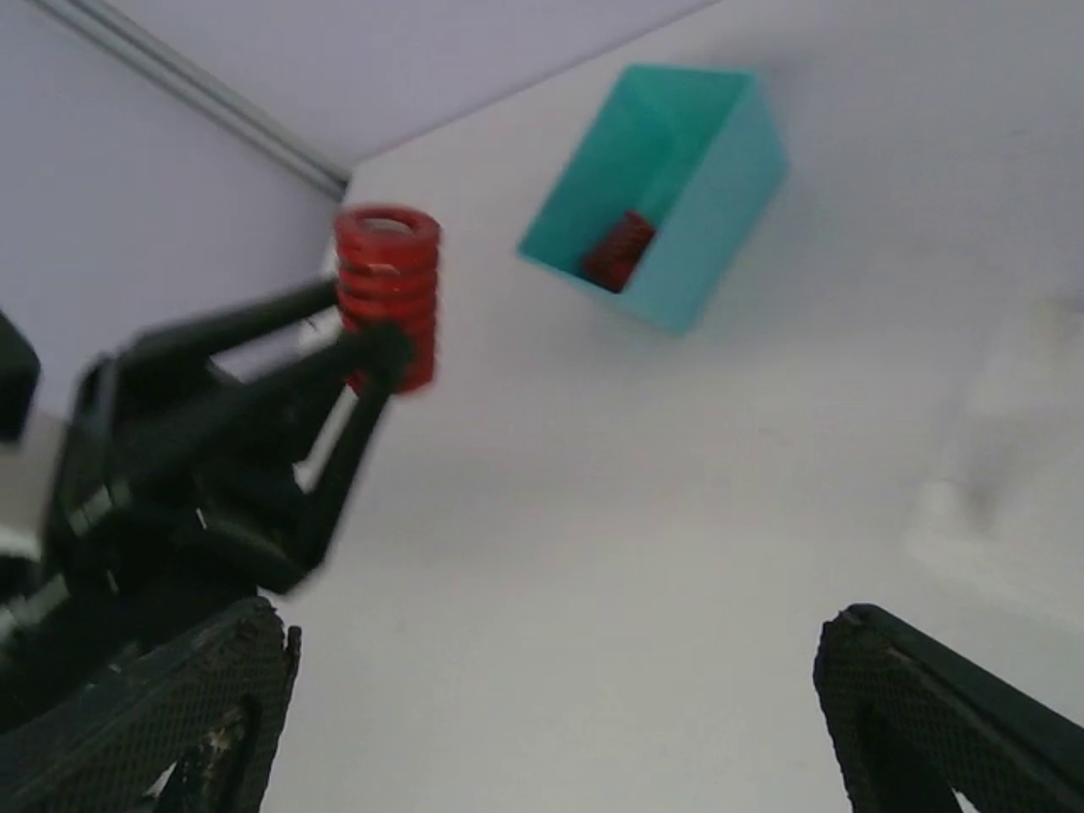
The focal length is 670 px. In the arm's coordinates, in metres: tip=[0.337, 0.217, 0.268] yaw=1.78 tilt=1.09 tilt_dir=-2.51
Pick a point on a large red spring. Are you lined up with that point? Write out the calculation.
Large red spring: at (390, 244)
Going straight down, the gripper lands at: (933, 708)
Error right in the picture ≈ -0.052 m
Error up in the picture ≈ 0.103 m
Picture right, in the arm's axes = (cos(yaw), sin(yaw)) = (cos(1.78), sin(1.78)) = (-0.208, 0.978)
Picture up, in the arm's axes = (-sin(yaw), cos(yaw)) = (-0.978, -0.208)
Move = error right × picture right + error up × picture up = -0.052 × (-0.208, 0.978) + 0.103 × (-0.978, -0.208) = (-0.090, -0.072) m
New position = tip + move = (0.337, 0.217) + (-0.090, -0.072) = (0.247, 0.145) m
Length of the move = √((-0.090)² + (-0.072)²) = 0.115 m
Lined up (within 0.02 m)? 0.115 ≥ 0.02, so no
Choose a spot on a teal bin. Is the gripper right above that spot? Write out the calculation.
Teal bin: at (683, 151)
Going straight down, the gripper lands at: (933, 708)
Error right in the picture ≈ -0.063 m
Error up in the picture ≈ 0.352 m
Picture right, in the arm's axes = (cos(yaw), sin(yaw)) = (cos(1.78), sin(1.78)) = (-0.208, 0.978)
Picture up, in the arm's axes = (-sin(yaw), cos(yaw)) = (-0.978, -0.208)
Move = error right × picture right + error up × picture up = -0.063 × (-0.208, 0.978) + 0.352 × (-0.978, -0.208) = (-0.331, -0.135) m
New position = tip + move = (0.337, 0.217) + (-0.331, -0.135) = (0.006, 0.082) m
Length of the move = √((-0.331)² + (-0.135)²) = 0.357 m
Lined up (within 0.02 m)? 0.357 ≥ 0.02, so no
